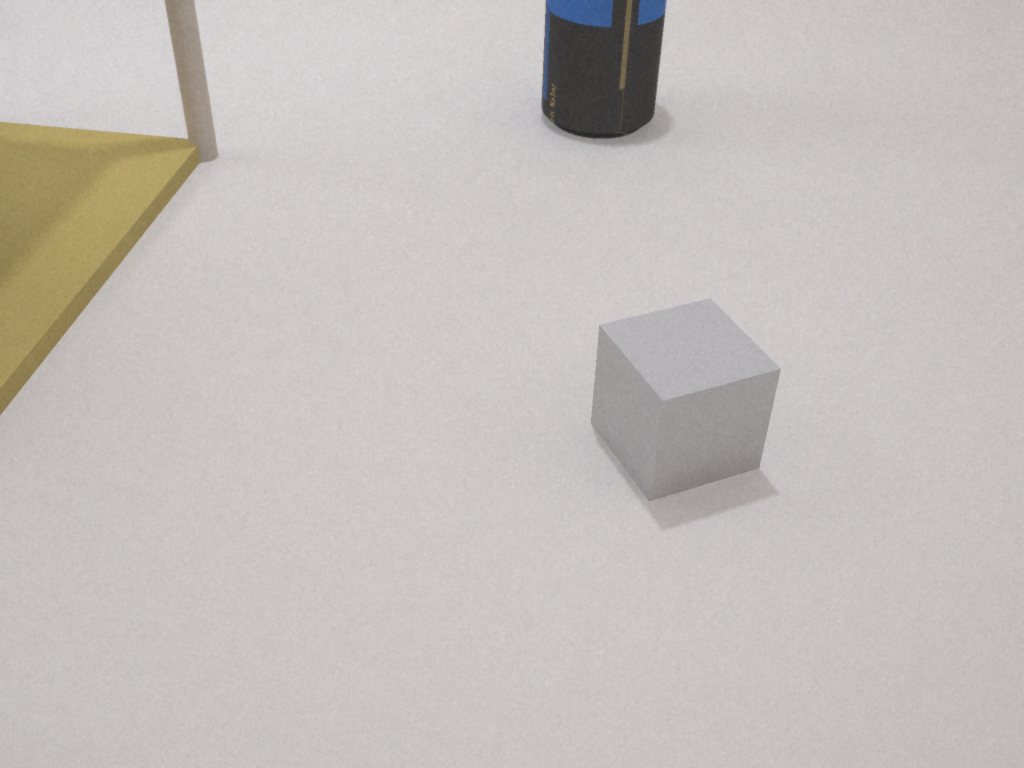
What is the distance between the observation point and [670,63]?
28.73 inches

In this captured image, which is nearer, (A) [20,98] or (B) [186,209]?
(B) [186,209]

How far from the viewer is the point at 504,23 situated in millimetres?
778

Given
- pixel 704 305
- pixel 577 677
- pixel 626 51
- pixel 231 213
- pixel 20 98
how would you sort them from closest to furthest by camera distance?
pixel 577 677
pixel 704 305
pixel 231 213
pixel 626 51
pixel 20 98

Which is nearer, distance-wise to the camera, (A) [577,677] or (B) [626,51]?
(A) [577,677]

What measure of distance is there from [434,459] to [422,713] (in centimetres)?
11.3

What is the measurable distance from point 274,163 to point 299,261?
10.2 cm

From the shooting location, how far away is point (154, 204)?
21.96 inches

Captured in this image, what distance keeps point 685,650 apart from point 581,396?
13.1 cm

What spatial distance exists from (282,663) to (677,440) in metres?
0.154

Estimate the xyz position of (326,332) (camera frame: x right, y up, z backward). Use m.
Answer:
(-0.081, 0.023, -0.488)

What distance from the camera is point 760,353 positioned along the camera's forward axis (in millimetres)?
403

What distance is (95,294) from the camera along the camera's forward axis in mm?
507

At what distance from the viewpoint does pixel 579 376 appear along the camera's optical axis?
18.43 inches

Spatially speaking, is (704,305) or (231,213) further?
(231,213)

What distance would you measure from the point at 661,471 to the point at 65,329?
0.266 m

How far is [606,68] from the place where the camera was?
1.999ft

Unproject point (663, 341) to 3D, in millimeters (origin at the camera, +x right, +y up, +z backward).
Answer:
(55, 16, -408)

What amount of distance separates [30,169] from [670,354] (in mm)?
367

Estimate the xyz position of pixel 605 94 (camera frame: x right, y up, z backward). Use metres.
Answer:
(0.052, 0.160, -0.619)

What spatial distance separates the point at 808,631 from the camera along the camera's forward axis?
0.365 metres

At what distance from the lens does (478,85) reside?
2.283 ft

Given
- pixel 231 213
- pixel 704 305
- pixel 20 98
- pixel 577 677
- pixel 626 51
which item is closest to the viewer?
pixel 577 677
